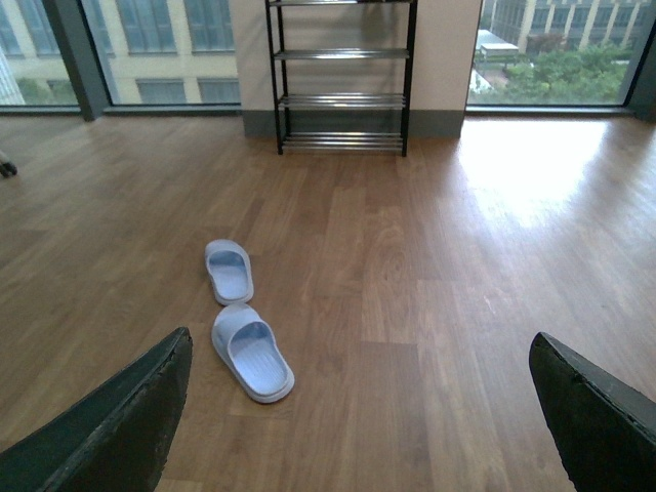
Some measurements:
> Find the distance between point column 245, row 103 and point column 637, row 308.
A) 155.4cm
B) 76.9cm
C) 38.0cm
A) 155.4cm
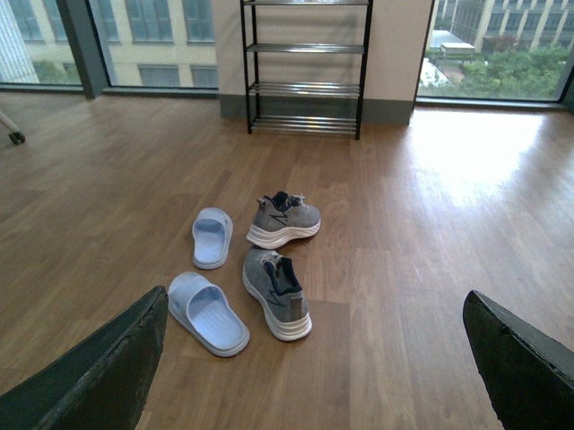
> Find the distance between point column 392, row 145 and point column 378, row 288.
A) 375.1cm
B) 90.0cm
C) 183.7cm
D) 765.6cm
B) 90.0cm
